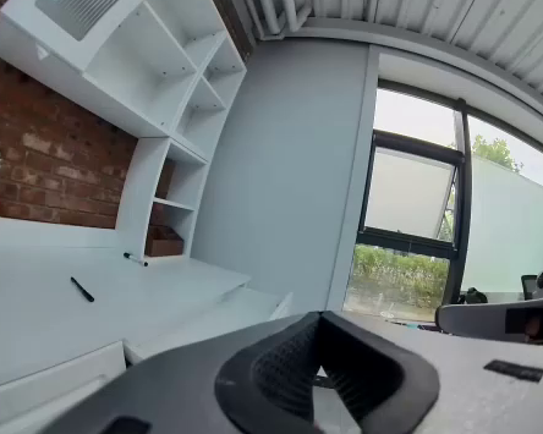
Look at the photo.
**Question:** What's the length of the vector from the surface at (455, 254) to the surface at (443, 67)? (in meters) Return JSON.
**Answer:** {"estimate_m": 1.777}

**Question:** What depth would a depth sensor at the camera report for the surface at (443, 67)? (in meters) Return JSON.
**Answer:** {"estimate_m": 0.968}

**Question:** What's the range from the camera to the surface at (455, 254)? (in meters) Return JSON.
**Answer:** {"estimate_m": 1.013}

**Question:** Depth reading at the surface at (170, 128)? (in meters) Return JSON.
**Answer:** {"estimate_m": 0.701}

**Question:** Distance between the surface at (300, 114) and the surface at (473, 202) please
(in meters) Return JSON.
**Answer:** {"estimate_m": 1.710}

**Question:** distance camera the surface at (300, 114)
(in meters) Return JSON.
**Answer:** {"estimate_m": 1.232}

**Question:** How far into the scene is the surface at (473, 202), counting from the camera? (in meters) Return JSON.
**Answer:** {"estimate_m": 1.031}

